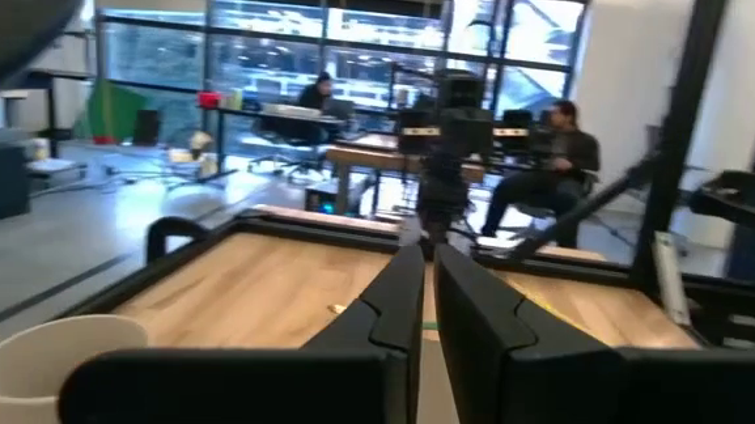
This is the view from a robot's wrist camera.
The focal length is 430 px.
Q: The white cup is to the right of the end effector, true? (yes/no)
A: No
